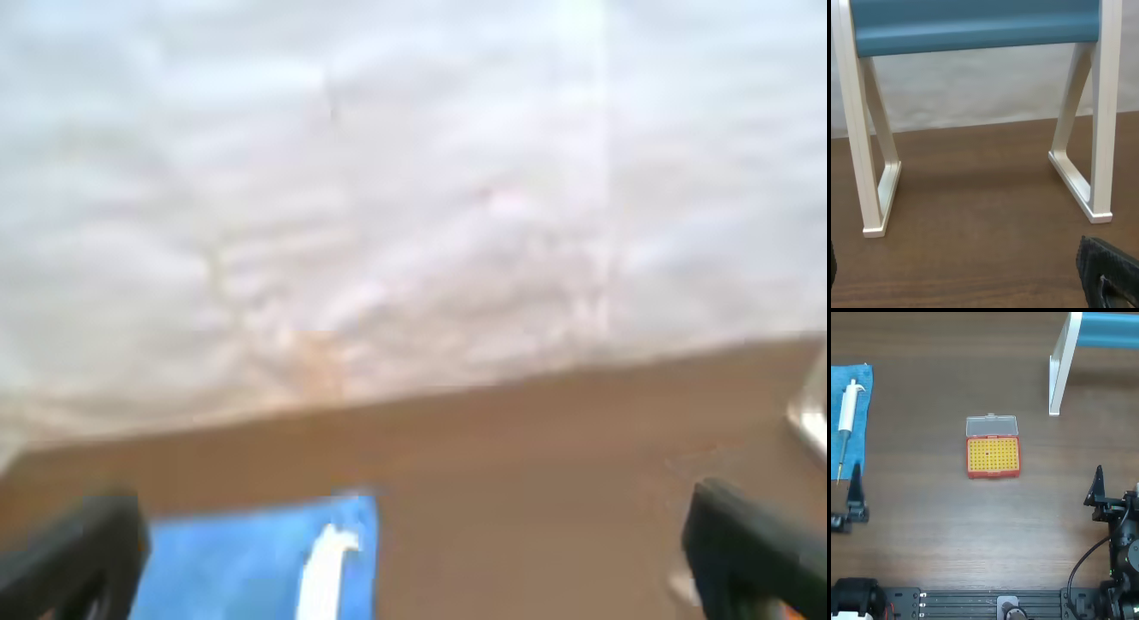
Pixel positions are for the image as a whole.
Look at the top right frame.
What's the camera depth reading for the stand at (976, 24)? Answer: approx. 29.4 centimetres
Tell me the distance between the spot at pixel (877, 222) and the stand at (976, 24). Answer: approx. 25.6 centimetres
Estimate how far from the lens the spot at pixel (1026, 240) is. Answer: approx. 33.7 centimetres
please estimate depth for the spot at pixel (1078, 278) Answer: approx. 29.3 centimetres
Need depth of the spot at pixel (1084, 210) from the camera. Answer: approx. 38.1 centimetres
